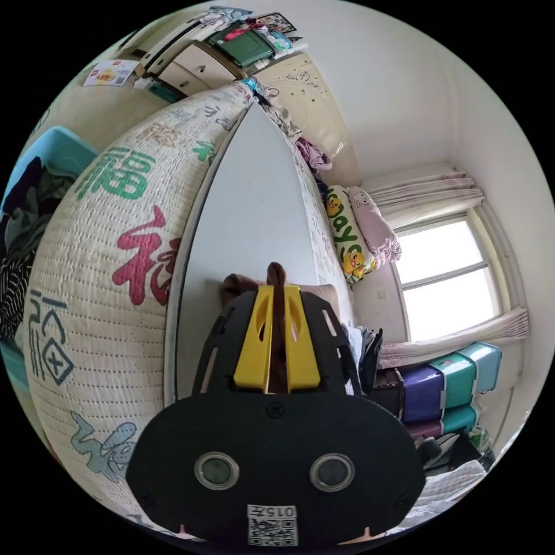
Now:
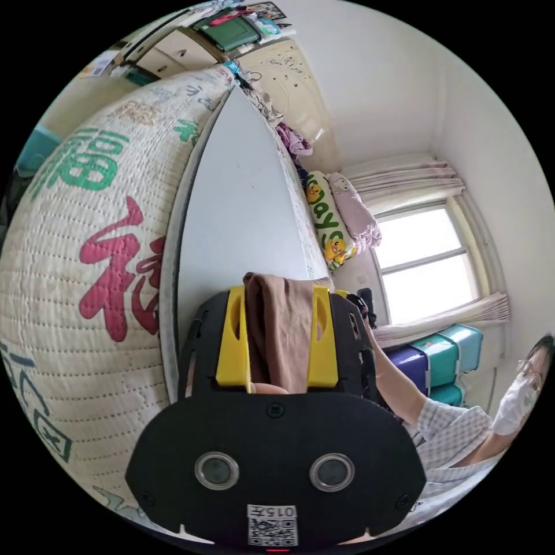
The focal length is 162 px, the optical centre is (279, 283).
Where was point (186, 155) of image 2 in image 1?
[203, 173]
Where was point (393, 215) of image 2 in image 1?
[414, 228]
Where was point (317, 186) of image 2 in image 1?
[336, 200]
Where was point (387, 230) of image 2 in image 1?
[407, 244]
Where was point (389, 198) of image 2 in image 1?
[409, 211]
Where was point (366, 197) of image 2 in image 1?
[387, 211]
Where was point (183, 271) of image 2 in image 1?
[191, 263]
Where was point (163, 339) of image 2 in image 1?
[169, 311]
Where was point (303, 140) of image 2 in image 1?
[322, 155]
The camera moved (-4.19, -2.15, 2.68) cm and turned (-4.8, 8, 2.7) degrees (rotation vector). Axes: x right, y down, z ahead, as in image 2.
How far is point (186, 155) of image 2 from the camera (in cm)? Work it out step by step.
In image 1: (203, 173)
Lens distortion: too large to triangulate
Depth by eye ≈ 16.7 cm
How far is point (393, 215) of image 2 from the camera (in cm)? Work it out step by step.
In image 1: (414, 228)
Lens distortion: too large to triangulate
Depth by eye ≈ 185.3 cm
